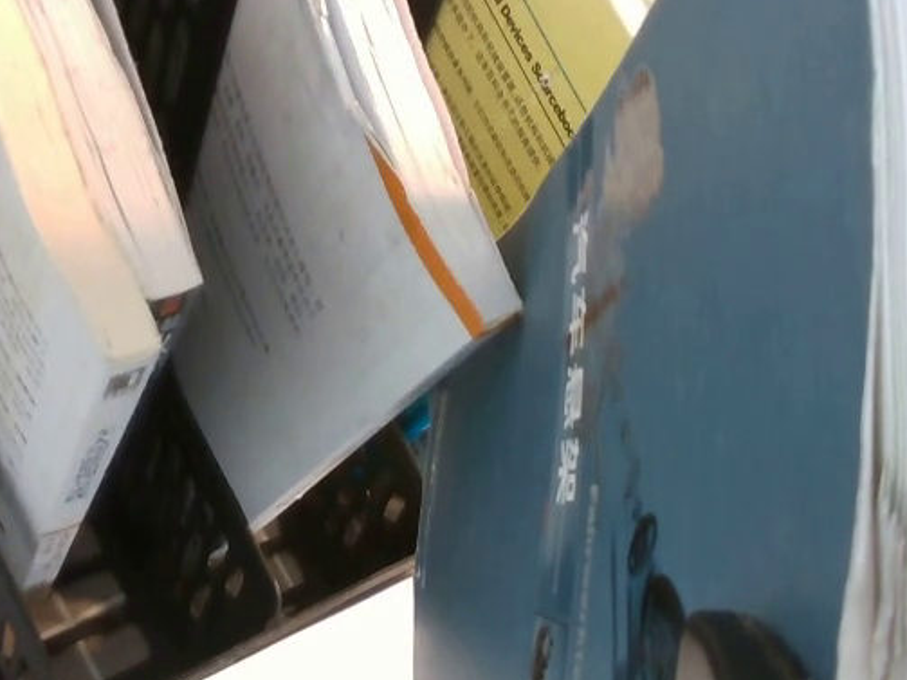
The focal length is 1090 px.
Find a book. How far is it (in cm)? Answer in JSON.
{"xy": [345, 248], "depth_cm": 29.3}
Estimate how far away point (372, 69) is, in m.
0.27
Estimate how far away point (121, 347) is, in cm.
23.5
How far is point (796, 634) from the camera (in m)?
0.11
